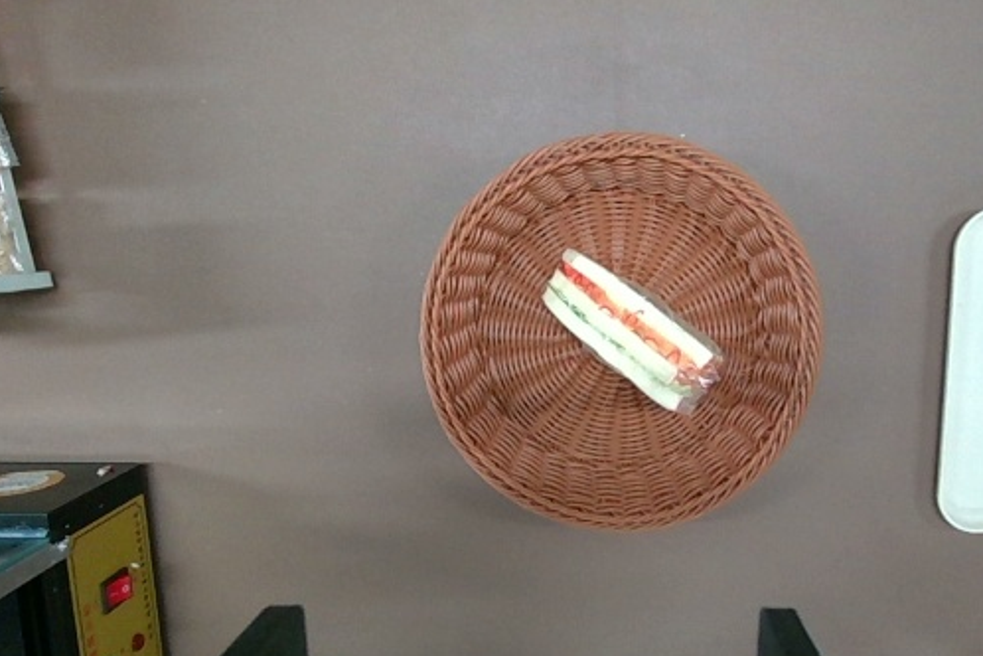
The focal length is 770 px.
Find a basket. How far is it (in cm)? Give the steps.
Location: (557, 431)
Edge pixels: (421, 331), (820, 331)
Size in pixels = 820 - 421 = 399 px
True size ~ 29.1 cm
Depth = focal length * true size / size in pixels = 770 * 29.1 / 399 = 56.2 cm
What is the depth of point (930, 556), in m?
0.65
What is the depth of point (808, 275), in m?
0.55
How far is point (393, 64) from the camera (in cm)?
57.5
